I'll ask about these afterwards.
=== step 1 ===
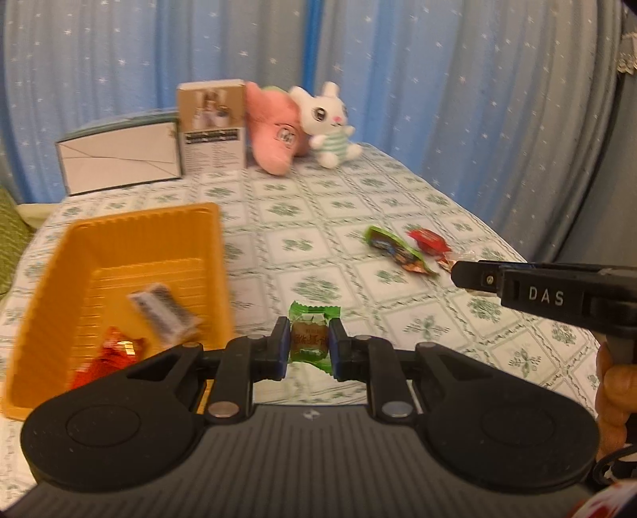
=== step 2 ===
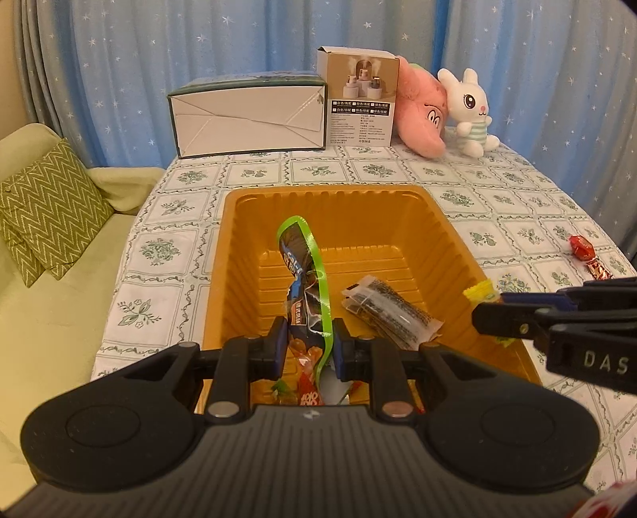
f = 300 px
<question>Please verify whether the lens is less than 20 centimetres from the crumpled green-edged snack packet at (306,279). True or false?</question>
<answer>true</answer>
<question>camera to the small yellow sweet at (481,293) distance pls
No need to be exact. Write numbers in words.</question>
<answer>sixteen centimetres</answer>
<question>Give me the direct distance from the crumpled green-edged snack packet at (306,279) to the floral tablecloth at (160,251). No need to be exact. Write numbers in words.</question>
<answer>twenty-four centimetres</answer>
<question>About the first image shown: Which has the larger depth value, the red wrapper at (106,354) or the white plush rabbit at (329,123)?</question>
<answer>the white plush rabbit</answer>
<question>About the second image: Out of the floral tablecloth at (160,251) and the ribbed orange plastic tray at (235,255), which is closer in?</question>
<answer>the ribbed orange plastic tray</answer>
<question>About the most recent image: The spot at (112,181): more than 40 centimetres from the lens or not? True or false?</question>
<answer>true</answer>
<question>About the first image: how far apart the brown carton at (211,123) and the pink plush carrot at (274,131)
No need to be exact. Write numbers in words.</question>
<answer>thirteen centimetres</answer>
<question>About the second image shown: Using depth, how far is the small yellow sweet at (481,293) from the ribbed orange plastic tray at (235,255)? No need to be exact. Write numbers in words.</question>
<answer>nineteen centimetres</answer>
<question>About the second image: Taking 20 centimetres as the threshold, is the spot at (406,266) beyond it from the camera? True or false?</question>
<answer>true</answer>
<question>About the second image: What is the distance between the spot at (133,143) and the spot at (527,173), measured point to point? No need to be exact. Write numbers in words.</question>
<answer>one hundred twenty-five centimetres</answer>
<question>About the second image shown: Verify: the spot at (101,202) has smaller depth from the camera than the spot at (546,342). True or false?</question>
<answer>false</answer>
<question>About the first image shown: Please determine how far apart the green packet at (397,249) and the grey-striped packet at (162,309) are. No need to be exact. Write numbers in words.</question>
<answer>twenty-nine centimetres</answer>
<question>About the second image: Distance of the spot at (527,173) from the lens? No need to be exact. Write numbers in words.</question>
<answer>fifty-one centimetres</answer>
